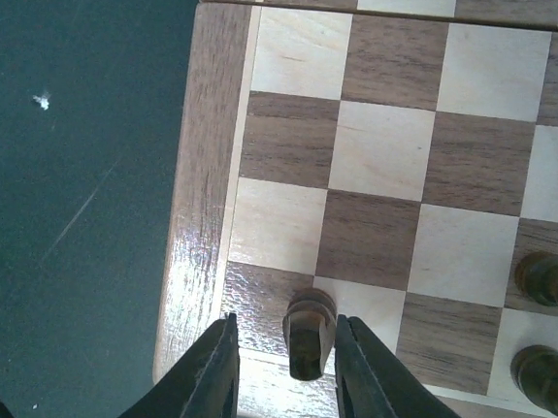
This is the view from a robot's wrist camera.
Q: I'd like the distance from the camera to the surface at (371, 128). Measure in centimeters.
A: Roughly 12.4 centimeters from the viewpoint.
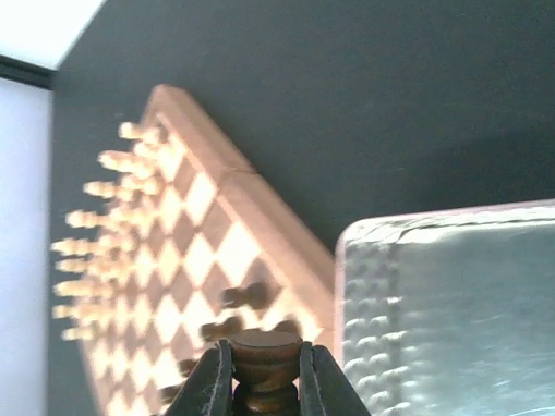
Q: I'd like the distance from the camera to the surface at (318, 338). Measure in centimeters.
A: Roughly 21.8 centimeters from the viewpoint.
